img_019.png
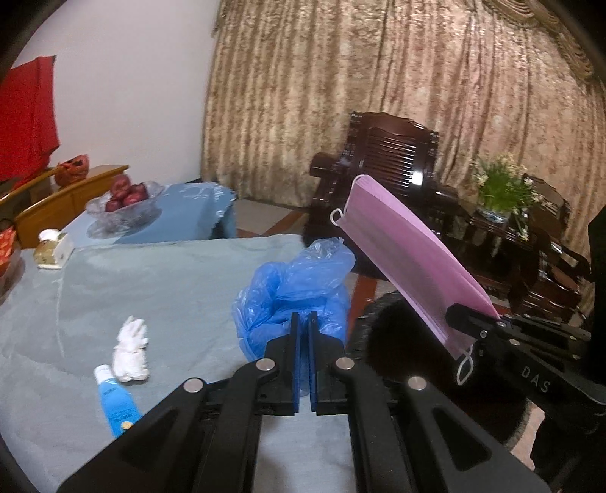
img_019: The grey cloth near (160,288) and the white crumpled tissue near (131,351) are 0.157 m apart.
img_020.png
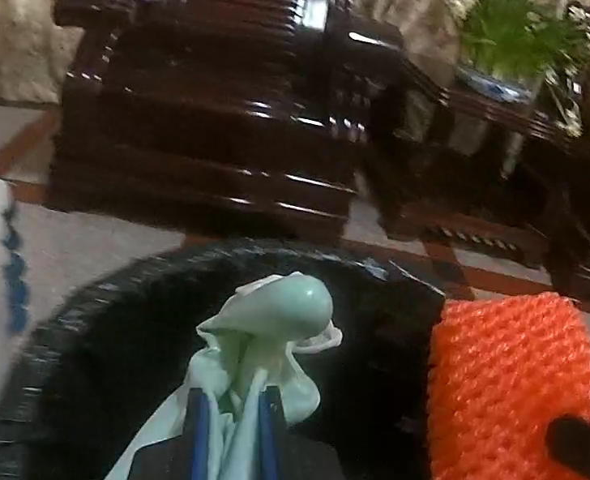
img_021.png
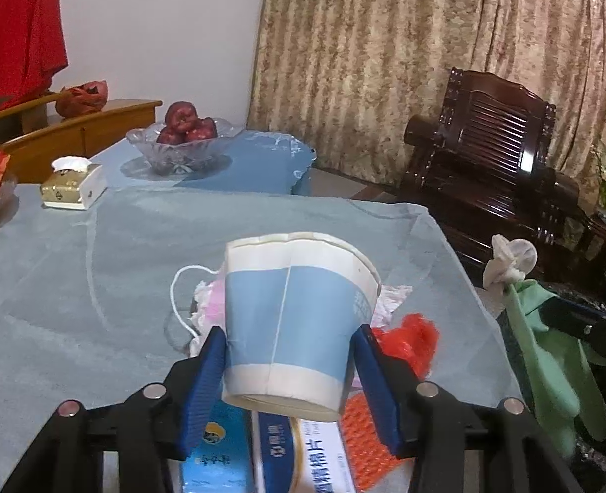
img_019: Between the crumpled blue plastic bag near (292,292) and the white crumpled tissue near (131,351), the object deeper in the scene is the white crumpled tissue.
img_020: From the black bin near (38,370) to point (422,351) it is 0.255 m.
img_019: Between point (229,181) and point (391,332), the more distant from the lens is point (229,181).
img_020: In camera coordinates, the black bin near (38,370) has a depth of 0.210 m.
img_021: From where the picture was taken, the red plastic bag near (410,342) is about 0.233 m away.
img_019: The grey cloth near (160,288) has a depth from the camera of 0.347 m.
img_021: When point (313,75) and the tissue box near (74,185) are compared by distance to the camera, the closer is the tissue box near (74,185).
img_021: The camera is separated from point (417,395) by 0.073 m.
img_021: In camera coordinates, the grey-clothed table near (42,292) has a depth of 0.262 m.
